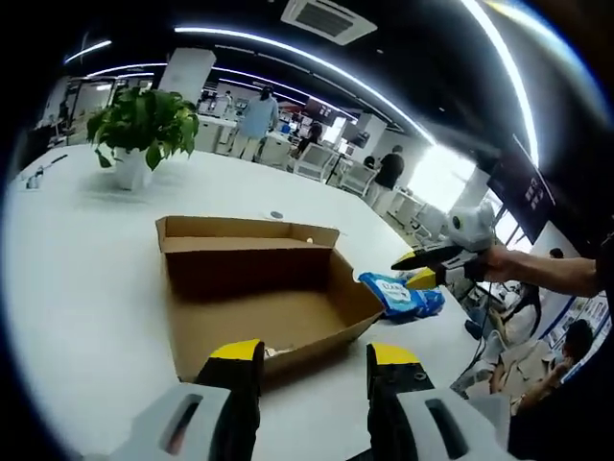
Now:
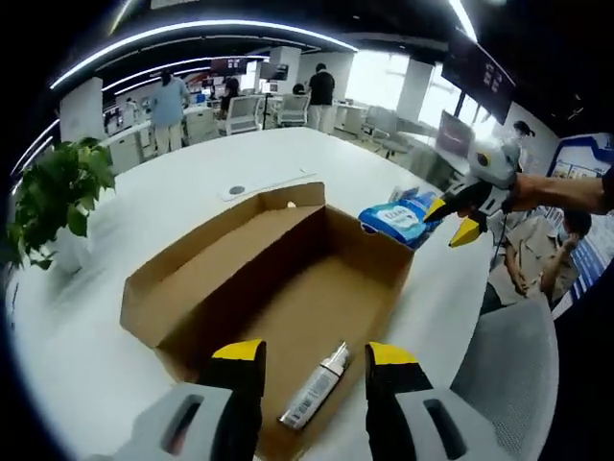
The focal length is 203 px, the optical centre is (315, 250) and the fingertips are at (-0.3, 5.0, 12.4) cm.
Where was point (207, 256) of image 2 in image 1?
[230, 239]
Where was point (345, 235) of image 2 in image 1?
[341, 281]
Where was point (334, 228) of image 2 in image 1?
[334, 273]
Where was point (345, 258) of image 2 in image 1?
[332, 298]
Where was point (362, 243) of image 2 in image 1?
[350, 289]
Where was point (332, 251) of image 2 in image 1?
[324, 288]
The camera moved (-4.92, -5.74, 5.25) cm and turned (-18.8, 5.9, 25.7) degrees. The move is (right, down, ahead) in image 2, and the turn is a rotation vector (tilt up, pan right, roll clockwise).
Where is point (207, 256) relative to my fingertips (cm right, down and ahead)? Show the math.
Same point in image 1: (230, 239)
Lens distortion: small
With the camera's turn undone = (230, 239) rotated by (18.8, -5.9, -25.7) degrees = (189, 217)
Parallax in y = 217 - 256 = -39 px
Pixels from centre = 217 - 250 = -33 px
Depth = (focal length * move down - pixels from centre * move ahead) / parallax = (203 * (-5.74) - (-33) * 5.25) / (-39) = (-1165.22 - (-173.25)) / (-39) = -991.97 / (-39) = 25.4 cm
Right of the camera ≈ -15.1 cm
Down from the camera ≈ 0.9 cm
Offset = (right, down, depth) - fingertips = (-15.1, 0.9, 25.4) - (-0.3, 5.0, 12.4) = (-14.8, -4.1, 13.0) cm
Between the fingers? no
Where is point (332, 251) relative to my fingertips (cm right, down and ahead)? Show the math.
Same point in image 1: (324, 288)
Lens distortion: small
With the camera's turn undone = (324, 288) rotated by (18.8, -5.9, -25.7) degrees = (304, 220)
Parallax in y = 220 - 251 = -31 px
Pixels from centre = 220 - 250 = -30 px
Depth = (focal length * move down - pixels from centre * move ahead) / parallax = (203 * (-5.74) - (-30) * 5.25) / (-31) = (-1165.22 - (-157.5)) / (-31) = -1007.72 / (-31) = 32.5 cm
Right of the camera = (x - centre x) * depth / focal length = (332 - 315) * 32.5 / 203 = 2.7 cm
Down from the camera = (y - centre y) * depth / focal length = (251 - 250) * 32.5 / 203 = 0.2 cm
Offset = (right, down, depth) - fingertips = (2.7, 0.2, 32.5) - (-0.3, 5.0, 12.4) = (3.0, -4.8, 20.1) cm
Between the fingers? no
